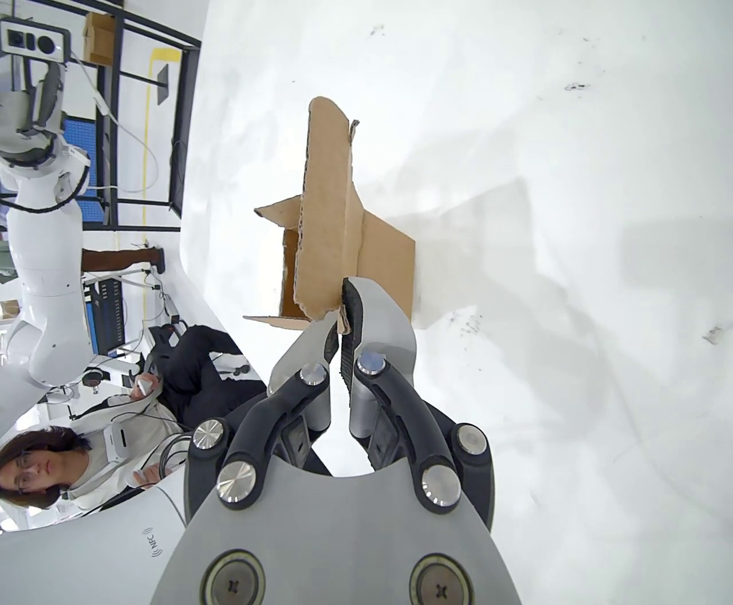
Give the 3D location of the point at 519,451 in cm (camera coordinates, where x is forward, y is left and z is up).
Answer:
(20.2, -13.1, -12.3)

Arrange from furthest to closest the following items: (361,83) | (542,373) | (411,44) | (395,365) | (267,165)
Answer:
1. (267,165)
2. (361,83)
3. (411,44)
4. (542,373)
5. (395,365)

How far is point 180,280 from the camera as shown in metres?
2.299

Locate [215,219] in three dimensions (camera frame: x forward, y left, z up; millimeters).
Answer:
(477, 238, 129)

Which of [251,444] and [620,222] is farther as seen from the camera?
[620,222]

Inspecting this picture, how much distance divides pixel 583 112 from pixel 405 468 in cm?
21.6

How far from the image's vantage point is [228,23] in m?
0.373

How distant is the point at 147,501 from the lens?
36.0 centimetres

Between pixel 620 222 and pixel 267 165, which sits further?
pixel 267 165

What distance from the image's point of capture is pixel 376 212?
10.29 inches

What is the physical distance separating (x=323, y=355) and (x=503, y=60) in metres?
0.228

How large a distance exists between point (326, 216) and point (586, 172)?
0.164 metres

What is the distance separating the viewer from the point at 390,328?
9.4 centimetres

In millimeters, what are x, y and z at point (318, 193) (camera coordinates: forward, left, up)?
(119, 15, 44)

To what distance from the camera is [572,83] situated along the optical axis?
150 mm

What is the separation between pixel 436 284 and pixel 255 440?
19.7cm

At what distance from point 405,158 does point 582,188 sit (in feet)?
0.438

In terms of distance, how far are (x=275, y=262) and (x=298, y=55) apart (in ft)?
0.809

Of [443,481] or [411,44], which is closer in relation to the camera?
[443,481]

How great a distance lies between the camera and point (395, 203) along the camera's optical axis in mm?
246

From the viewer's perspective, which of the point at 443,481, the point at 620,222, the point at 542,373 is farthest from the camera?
the point at 542,373

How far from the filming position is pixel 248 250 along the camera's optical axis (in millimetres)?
421

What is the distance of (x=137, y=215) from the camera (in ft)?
7.542
